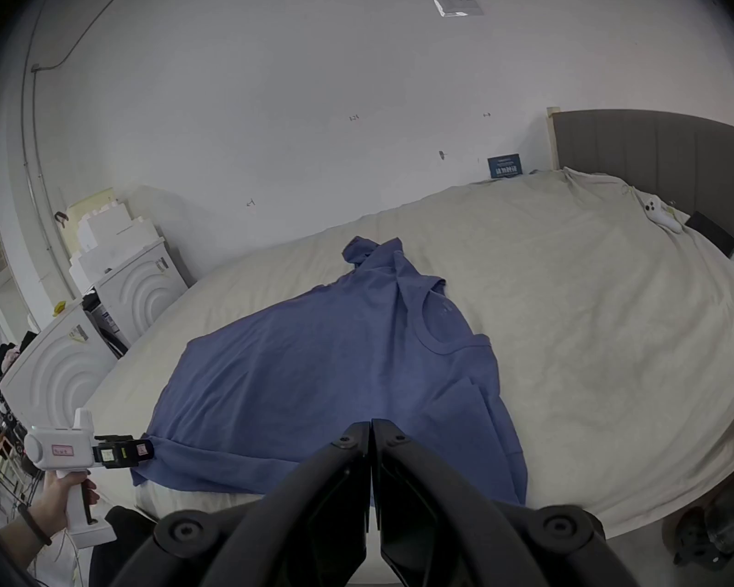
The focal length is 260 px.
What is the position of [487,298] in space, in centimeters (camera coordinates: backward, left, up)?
(-39.3, -19.5, -0.6)

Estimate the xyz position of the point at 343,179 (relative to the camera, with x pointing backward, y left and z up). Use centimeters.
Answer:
(-118.2, 11.6, 54.5)

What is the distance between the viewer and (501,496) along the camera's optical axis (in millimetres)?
149

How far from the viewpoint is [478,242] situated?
22.10 inches

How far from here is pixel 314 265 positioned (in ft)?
2.56

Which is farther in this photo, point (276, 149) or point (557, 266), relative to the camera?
point (276, 149)

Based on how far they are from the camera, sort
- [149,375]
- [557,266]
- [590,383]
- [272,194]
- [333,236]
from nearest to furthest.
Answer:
[590,383], [557,266], [149,375], [333,236], [272,194]

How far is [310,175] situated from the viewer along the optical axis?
46.29 inches

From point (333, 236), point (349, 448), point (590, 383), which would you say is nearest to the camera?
point (349, 448)

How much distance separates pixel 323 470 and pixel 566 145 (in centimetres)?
137.5

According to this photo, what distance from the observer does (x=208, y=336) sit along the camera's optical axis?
59.6cm

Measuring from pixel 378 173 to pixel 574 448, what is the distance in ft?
4.05

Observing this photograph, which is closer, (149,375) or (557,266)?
(557,266)

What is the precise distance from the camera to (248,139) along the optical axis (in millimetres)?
1085

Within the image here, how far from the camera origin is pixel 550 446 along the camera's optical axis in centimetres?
17.7

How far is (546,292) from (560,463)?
272 mm

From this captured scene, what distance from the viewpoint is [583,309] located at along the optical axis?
0.29 meters

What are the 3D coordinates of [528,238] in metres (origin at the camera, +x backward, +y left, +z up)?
(-0.503, -0.356, 0.126)

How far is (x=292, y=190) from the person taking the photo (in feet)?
3.98

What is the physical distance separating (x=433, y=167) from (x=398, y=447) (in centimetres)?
127.6

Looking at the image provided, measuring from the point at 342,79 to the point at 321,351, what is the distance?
3.947ft

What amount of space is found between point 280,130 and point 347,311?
3.561 ft
